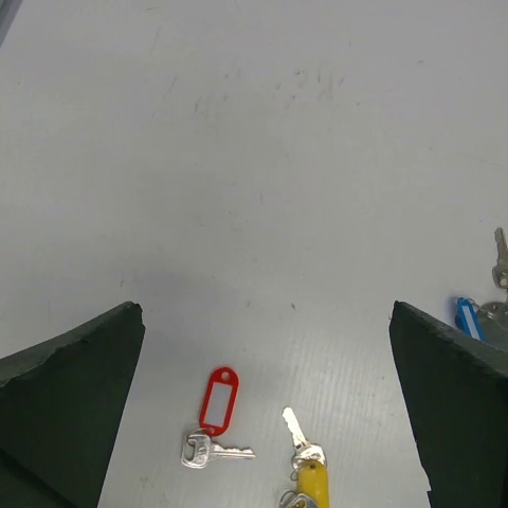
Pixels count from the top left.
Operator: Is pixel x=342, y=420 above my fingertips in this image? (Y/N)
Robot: N
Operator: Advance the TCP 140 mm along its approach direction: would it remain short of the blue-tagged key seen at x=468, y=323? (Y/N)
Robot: N
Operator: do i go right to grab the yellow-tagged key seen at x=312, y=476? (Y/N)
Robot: Y
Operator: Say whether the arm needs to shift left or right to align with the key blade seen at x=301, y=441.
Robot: Right
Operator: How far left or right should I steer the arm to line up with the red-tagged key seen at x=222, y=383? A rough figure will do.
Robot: 34 mm to the left
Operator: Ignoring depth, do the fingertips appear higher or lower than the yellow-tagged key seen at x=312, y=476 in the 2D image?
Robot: Higher
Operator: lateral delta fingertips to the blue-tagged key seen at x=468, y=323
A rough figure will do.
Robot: 160 mm to the right
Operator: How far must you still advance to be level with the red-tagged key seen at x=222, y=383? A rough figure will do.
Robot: 44 mm
